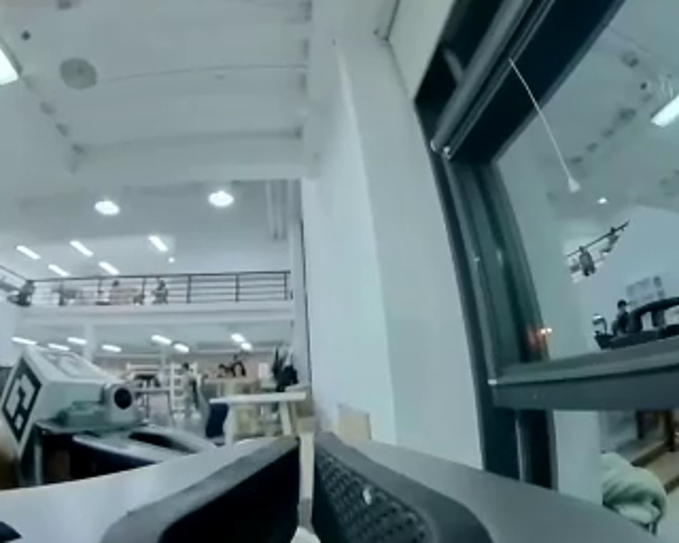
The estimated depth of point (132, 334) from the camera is 403.0 cm.
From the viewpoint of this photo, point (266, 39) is 159.2 cm away.
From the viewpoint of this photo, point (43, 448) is 14.6 cm away.
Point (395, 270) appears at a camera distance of 93.7 cm.
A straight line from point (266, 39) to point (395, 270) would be 159.3 cm long.
